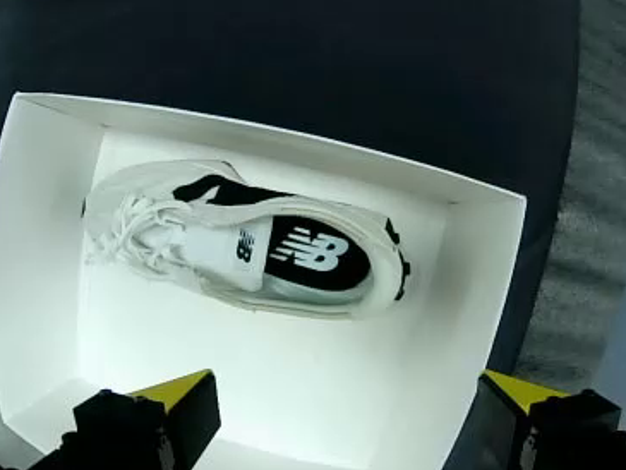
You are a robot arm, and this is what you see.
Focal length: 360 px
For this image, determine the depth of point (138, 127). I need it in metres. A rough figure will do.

0.29 metres

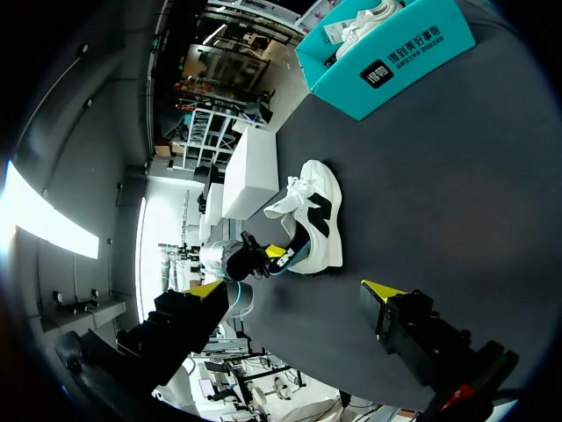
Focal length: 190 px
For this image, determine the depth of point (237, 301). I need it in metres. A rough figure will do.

0.53 metres

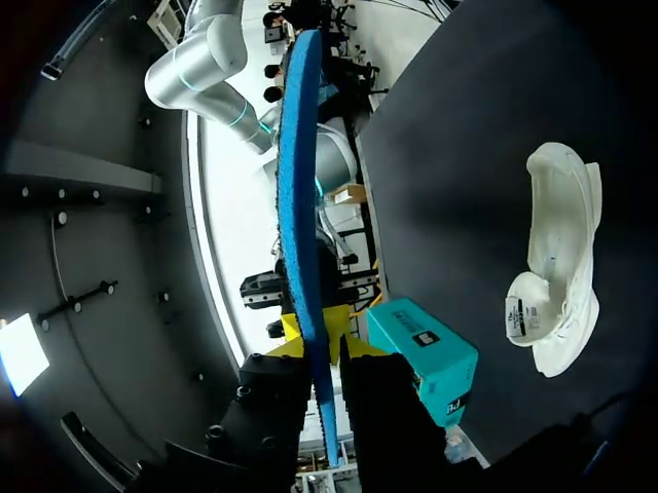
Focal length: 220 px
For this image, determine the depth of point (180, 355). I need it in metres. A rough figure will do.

2.50 metres

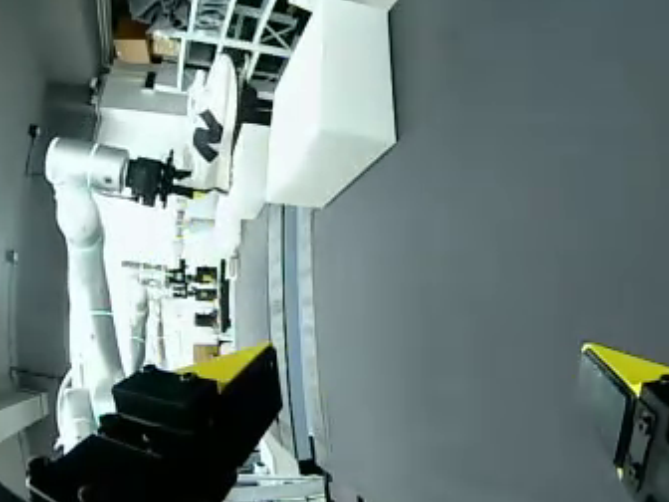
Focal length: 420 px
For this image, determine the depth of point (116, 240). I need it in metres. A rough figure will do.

4.41 metres

